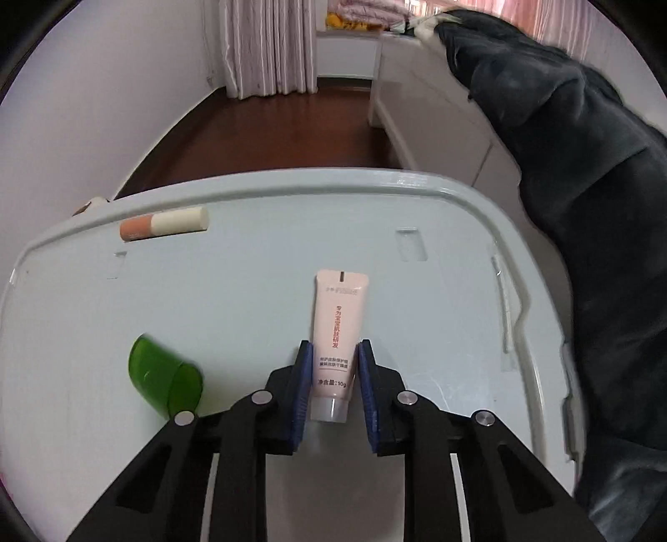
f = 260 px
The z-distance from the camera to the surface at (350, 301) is 14 cm.
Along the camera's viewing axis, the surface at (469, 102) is 27 cm out.
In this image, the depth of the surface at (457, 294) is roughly 15 cm.
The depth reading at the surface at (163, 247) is 16 cm.
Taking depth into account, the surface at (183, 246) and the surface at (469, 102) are 41 cm apart.
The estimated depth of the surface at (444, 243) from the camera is 17 cm.
